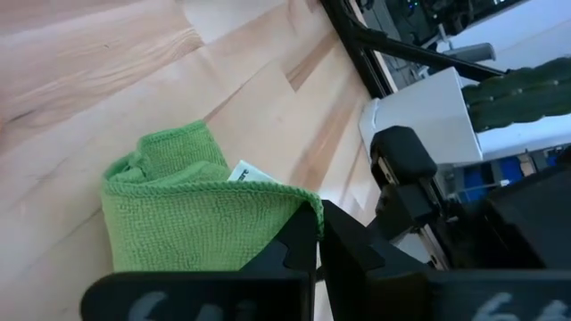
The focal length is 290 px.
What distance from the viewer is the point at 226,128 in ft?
0.757

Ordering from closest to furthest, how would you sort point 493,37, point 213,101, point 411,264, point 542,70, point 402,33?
1. point 411,264
2. point 213,101
3. point 542,70
4. point 402,33
5. point 493,37

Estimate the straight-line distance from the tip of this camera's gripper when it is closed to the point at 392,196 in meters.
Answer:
0.085

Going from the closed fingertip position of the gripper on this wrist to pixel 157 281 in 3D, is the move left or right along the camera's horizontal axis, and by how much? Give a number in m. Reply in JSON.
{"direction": "left", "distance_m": 0.026}

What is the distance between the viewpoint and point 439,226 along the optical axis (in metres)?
0.175

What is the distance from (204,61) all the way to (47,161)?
0.438 ft

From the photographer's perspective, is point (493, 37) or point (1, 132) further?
point (493, 37)

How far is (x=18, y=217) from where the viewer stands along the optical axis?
4.86 inches

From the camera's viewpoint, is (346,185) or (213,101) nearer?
(213,101)

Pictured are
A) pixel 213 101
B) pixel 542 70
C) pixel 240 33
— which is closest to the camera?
pixel 213 101

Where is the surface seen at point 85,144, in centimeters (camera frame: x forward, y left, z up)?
(15.0, 10.7, 1.0)

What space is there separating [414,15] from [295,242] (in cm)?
257.7

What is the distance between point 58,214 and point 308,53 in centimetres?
32.5

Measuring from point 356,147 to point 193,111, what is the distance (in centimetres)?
26.8

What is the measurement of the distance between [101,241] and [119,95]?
8.4 cm

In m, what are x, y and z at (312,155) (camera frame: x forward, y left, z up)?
(0.320, -0.027, 0.009)

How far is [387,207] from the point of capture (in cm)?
17.6

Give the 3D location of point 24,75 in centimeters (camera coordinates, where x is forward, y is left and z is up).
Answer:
(13.8, 12.7, 4.3)

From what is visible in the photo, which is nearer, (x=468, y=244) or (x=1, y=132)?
(x=1, y=132)

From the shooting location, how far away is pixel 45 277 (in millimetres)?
125

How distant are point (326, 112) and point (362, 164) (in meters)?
0.102

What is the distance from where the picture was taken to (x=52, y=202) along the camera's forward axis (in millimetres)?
133

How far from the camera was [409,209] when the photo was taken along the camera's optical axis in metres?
0.169

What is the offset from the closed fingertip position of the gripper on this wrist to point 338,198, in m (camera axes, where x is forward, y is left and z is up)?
(0.231, -0.049, -0.022)

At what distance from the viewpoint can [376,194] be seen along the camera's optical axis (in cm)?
42.9

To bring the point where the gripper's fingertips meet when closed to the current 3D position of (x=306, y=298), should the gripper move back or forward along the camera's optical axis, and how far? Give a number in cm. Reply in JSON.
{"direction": "back", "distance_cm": 7.3}

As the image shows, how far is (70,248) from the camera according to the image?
0.440ft
